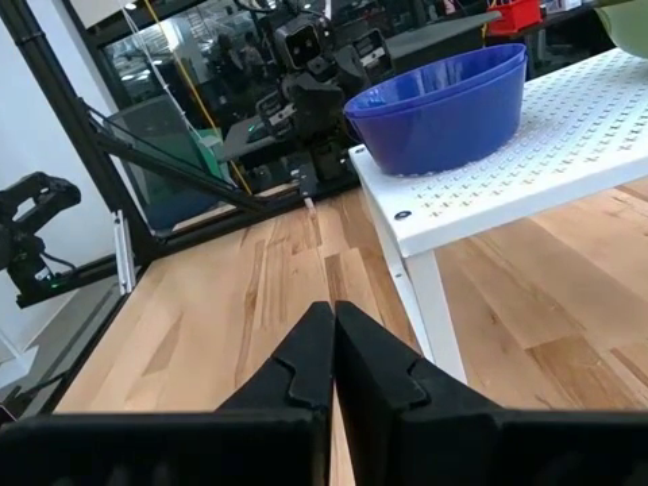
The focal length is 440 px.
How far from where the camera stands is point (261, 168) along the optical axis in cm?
110.4

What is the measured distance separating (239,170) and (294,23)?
63.1cm

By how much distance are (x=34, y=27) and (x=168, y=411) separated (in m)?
0.615

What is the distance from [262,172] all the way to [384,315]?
72.6 centimetres

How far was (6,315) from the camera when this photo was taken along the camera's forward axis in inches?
110.57

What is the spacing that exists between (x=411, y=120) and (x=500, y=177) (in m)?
0.061

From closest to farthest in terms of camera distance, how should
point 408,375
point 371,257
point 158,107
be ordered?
point 408,375 < point 371,257 < point 158,107

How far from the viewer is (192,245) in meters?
0.792

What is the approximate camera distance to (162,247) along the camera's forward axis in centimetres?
79.1

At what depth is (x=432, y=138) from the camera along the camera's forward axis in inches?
10.72

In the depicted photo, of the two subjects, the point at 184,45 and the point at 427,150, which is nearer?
the point at 427,150

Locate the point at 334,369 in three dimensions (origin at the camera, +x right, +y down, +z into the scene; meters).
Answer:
(0.002, 0.023, 0.081)

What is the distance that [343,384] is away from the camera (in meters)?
0.089

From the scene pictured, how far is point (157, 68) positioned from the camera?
10.930 ft

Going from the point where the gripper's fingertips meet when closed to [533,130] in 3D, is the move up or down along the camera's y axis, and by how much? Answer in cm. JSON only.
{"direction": "up", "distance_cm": 9.4}

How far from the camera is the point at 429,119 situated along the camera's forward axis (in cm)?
26.4

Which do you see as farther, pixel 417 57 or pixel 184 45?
pixel 184 45

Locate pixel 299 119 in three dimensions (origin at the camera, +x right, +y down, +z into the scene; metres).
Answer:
(-0.034, -0.162, 0.576)

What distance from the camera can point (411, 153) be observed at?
0.284 m

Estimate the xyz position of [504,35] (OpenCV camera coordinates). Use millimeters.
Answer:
(943, -1091, 2381)

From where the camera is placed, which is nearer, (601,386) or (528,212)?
(528,212)

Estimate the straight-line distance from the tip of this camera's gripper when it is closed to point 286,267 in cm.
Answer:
46.4

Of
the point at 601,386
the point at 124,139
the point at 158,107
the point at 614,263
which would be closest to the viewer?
the point at 601,386

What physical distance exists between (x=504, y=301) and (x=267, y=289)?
0.894ft

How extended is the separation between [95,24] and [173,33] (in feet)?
1.957

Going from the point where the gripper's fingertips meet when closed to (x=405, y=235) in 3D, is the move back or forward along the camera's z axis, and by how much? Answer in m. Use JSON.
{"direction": "forward", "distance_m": 0.116}

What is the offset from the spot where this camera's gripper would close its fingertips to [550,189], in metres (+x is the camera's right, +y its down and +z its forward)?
(0.107, -0.045, 0.111)
